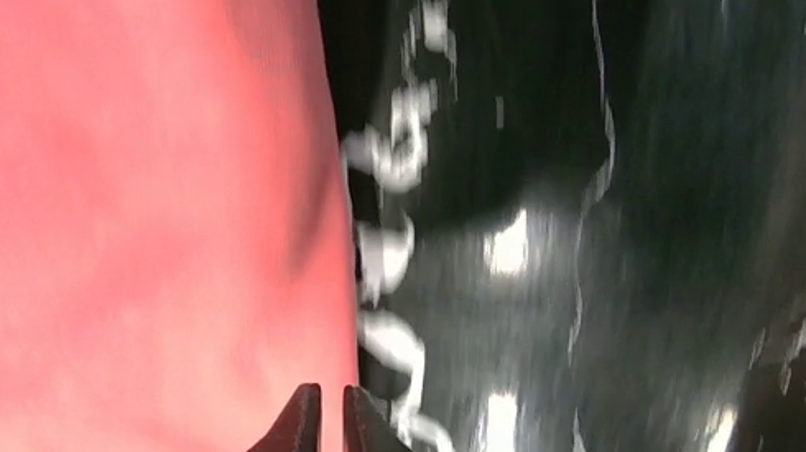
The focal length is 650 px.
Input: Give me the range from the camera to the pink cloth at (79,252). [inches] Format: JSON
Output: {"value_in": 6.9}
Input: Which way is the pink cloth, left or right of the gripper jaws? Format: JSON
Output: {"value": "left"}
